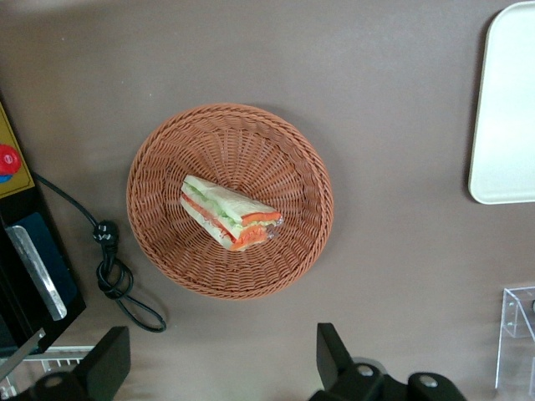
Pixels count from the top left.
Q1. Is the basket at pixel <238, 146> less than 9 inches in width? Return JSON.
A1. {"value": false}

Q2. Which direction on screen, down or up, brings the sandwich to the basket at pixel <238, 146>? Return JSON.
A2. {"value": "up"}

